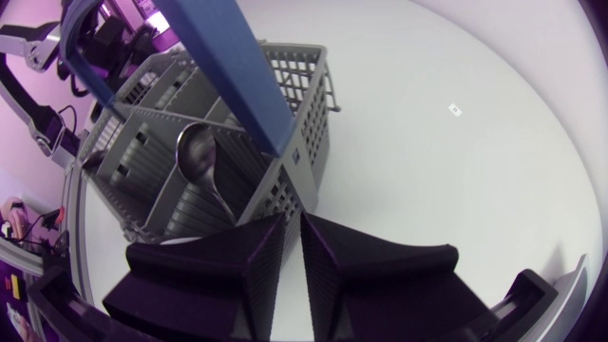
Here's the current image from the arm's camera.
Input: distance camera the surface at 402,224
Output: 0.172 m
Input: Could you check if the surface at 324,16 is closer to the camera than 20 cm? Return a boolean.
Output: false
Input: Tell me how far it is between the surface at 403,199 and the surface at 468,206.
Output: 0.076 m
